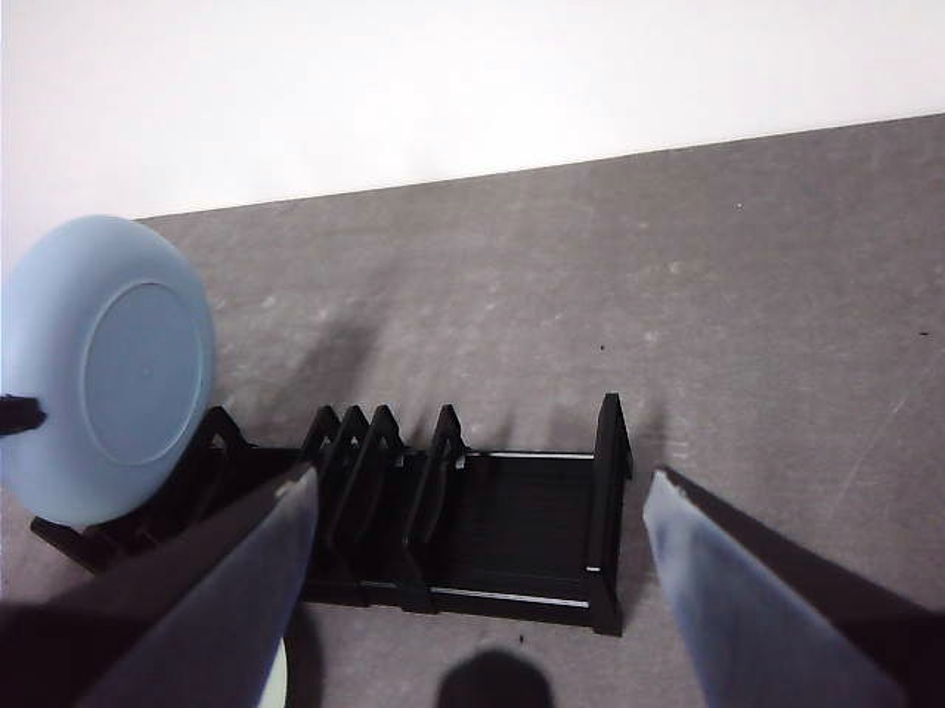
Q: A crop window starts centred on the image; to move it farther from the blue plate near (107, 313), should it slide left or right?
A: right
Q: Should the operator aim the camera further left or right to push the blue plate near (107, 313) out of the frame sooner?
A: right
